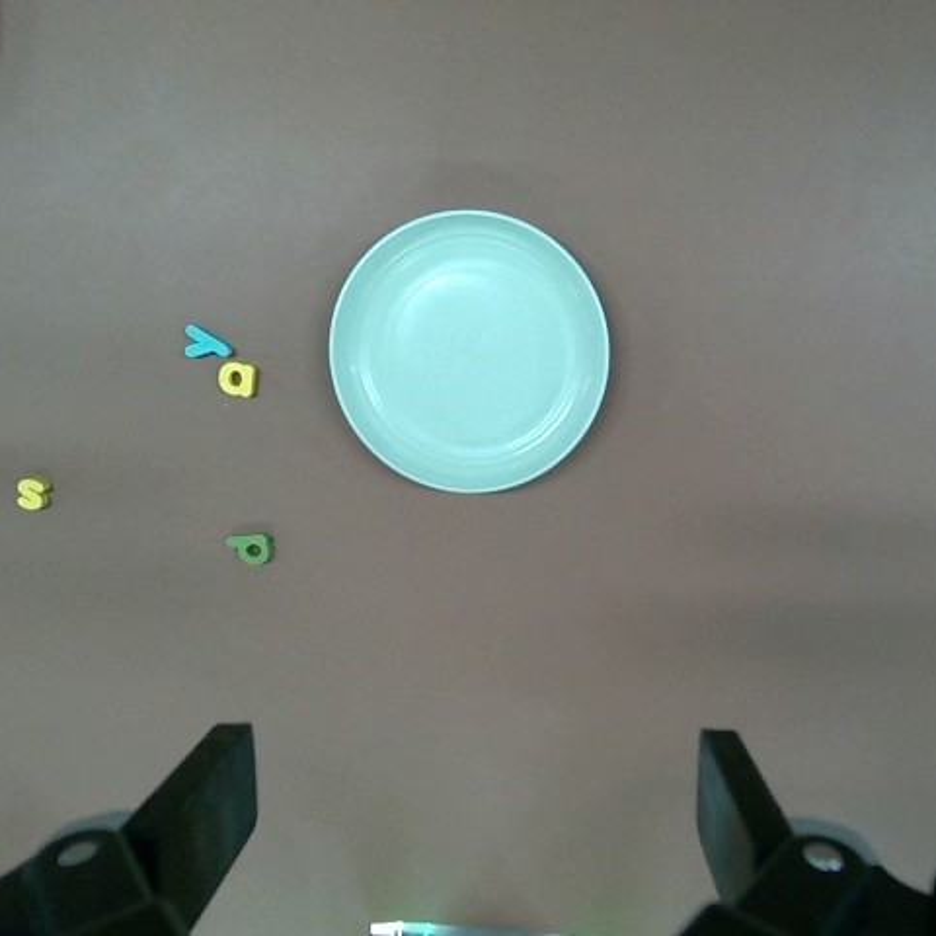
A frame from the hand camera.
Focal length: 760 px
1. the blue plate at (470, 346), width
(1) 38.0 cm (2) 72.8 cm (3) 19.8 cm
3
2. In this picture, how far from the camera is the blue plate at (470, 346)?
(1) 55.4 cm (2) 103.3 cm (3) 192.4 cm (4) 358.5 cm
1
